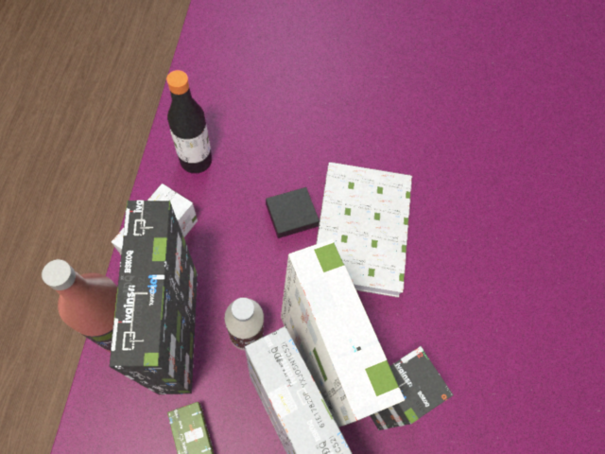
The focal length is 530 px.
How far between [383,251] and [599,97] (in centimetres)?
60.5

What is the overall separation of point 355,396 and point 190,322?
34.7cm

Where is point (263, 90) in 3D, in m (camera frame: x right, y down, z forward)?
(-0.078, -0.273, 1.053)

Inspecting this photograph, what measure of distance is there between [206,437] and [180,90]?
0.504 m

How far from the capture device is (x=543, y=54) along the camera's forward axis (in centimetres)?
113.9

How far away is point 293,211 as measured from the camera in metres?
0.924

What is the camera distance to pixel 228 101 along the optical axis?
103.7cm

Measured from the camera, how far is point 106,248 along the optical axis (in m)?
1.608

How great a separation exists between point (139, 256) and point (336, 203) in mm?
418

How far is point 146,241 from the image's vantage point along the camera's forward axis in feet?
1.999

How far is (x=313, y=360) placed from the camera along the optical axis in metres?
0.684

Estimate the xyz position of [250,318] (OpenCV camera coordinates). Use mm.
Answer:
(-72, 124, 718)

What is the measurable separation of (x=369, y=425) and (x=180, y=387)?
29.8cm

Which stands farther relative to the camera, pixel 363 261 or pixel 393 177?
pixel 393 177

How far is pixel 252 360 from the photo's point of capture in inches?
23.22

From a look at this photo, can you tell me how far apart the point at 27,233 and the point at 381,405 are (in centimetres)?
142.2

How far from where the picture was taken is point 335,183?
948mm

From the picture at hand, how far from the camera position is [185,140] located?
0.865 meters

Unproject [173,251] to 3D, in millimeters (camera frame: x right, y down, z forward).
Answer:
(-160, 30, 654)
